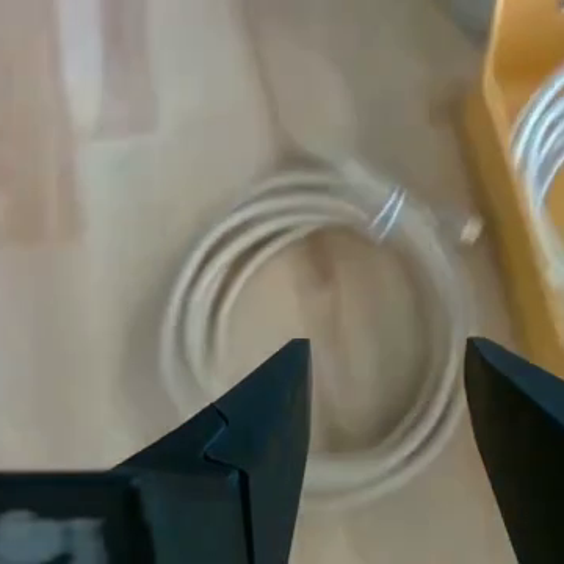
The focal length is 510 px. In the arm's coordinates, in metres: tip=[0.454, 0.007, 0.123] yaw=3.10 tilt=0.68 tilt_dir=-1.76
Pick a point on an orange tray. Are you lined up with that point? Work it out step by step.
Orange tray: pixel (542, 295)
Where the gripper would land, going straight down: (342, 404)
Gap right in the image ≈ 0.089 m
Gap up in the image ≈ 0.049 m
Image right, in the arm's axes = (cos(yaw), sin(yaw)) = (cos(3.10), sin(3.10)) = (-0.999, 0.042)
Image up, in the arm's axes = (-sin(yaw), cos(yaw)) = (-0.042, -0.999)
Move = gap right * image right + gap up * image up = 0.089 * (-0.999, 0.042) + 0.049 * (-0.042, -0.999) = (-0.091, -0.045) m
Target = tip + move = (0.454, 0.007) + (-0.091, -0.045) = (0.363, -0.038) m
Distance to move = sqrt((-0.091)^2 + (-0.045)^2) = 0.102 m
Lined up (within 0.02 m)? 0.102 >= 0.02, so no
